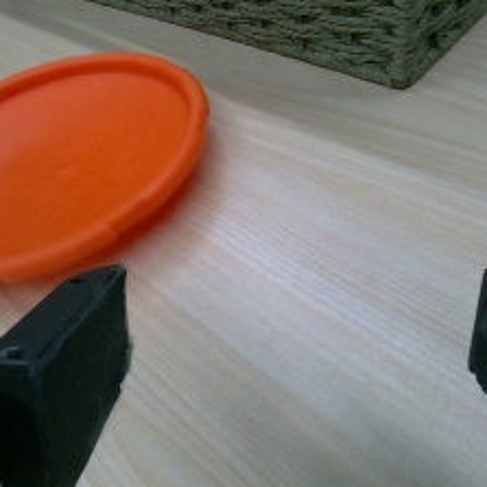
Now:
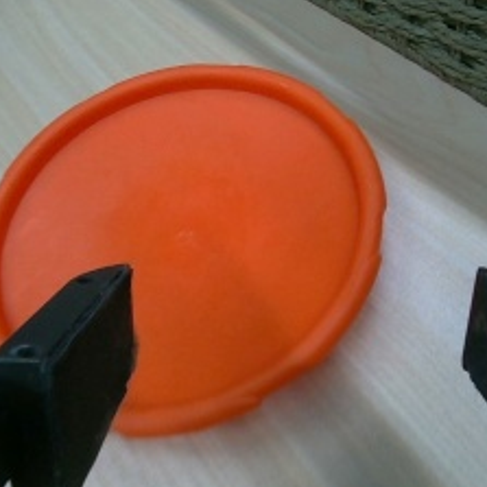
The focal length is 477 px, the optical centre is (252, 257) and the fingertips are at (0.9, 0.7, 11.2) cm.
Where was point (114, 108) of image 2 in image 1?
[0, 97]
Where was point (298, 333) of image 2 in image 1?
[144, 183]
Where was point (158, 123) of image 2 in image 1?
[38, 103]
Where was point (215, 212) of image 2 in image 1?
[89, 152]
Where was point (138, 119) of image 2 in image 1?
[21, 103]
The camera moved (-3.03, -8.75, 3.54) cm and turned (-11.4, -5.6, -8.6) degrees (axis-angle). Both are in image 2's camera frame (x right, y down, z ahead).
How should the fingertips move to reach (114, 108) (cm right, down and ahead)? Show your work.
In image 1: (0, 97)
Lens distortion: small
Without the rotation = (0, 97) rotated by (11.4, 5.6, 8.6) degrees = (70, -43)
Parallax in y = -43 - 108 = -151 px
Pixels from centre = -43 - 257 = -300 px
Depth = (focal length * move down - pixels from centre * move ahead) / parallax = (477 * (-8.75) - (-300) * 3.54) / (-151) = (-4173.75 - (-1062)) / (-151) = -3111.75 / (-151) = 20.6 cm
Right of the camera = (x - centre x) * depth / focal length = (114 - 252) * 20.6 / 477 = -6.0 cm
Down from the camera = (y - centre y) * depth / focal length = (108 - 257) * 20.6 / 477 = -6.4 cm
From the fingertips = (right, down, depth) - fingertips = (-6.0, -6.4, 20.6) - (0.9, 0.7, 11.2) = (-6.9, -7.1, 9.4) cm
If I closed now, would that point be between the fingertips? no
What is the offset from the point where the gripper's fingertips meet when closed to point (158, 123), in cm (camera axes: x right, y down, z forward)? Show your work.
In image 1: (38, 103)
Lens distortion: small
Without the rotation = (38, 103) rotated by (11.4, 5.6, 8.6) degrees = (108, -32)
Parallax in y = -32 - 123 = -155 px
Pixels from centre = -32 - 257 = -289 px
Depth = (focal length * move down - pixels from centre * move ahead) / parallax = (477 * (-8.75) - (-289) * 3.54) / (-155) = (-4173.75 - (-1023.06)) / (-155) = -3150.69 / (-155) = 20.3 cm
Right of the camera = (x - centre x) * depth / focal length = (158 - 252) * 20.3 / 477 = -4.0 cm
Down from the camera = (y - centre y) * depth / focal length = (123 - 257) * 20.3 / 477 = -5.7 cm
From the fingertips = (right, down, depth) - fingertips = (-4.0, -5.7, 20.3) - (0.9, 0.7, 11.2) = (-4.9, -6.4, 9.1) cm
If I closed now, would that point be between the fingertips? no
